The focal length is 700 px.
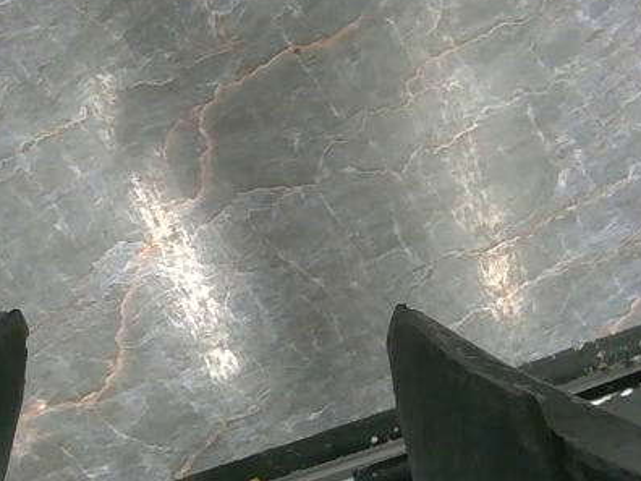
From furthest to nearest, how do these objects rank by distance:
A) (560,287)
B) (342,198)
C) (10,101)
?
(560,287), (342,198), (10,101)

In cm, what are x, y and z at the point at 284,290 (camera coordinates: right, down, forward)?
(-1.8, 2.4, 33.1)

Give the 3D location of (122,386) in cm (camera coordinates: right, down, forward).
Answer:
(-9.7, 7.1, 33.1)

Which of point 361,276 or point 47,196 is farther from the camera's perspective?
point 361,276

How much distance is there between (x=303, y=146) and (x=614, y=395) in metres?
0.206

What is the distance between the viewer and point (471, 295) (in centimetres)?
34.7

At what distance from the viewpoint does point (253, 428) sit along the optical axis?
34.9 cm

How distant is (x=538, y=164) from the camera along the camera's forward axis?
0.333 metres

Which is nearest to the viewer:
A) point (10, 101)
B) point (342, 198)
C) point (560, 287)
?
point (10, 101)

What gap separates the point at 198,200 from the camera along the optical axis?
0.311 m

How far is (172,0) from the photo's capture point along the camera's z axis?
0.284 metres

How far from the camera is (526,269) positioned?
34.8 centimetres

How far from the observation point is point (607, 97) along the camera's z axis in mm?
329

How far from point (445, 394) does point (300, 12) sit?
216 millimetres

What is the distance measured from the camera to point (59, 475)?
1.114ft

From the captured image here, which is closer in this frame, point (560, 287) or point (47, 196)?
point (47, 196)

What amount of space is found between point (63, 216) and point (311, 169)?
114mm

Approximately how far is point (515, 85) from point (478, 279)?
9.1 centimetres

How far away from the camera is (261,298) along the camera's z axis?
0.330 metres

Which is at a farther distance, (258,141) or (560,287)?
(560,287)

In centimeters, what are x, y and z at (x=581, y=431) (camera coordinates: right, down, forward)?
(3.1, 2.3, 9.0)

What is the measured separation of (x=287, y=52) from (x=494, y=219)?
0.123m

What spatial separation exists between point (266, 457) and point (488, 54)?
0.221 m
